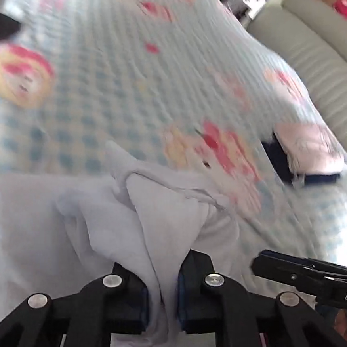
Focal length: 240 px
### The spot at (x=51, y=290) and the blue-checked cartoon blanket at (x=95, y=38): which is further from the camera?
The blue-checked cartoon blanket at (x=95, y=38) is further away.

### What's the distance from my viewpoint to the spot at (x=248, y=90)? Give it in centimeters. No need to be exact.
Looks like 66 centimeters.

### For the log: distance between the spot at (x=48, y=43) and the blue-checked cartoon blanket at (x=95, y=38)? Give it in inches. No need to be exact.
Best guess: 4 inches.

